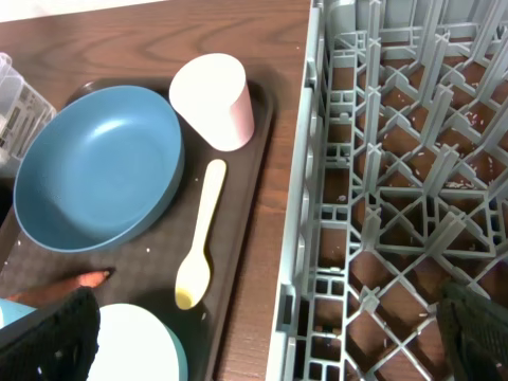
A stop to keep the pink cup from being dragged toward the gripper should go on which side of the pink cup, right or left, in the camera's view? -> Right
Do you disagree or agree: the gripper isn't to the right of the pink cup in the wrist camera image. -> Disagree
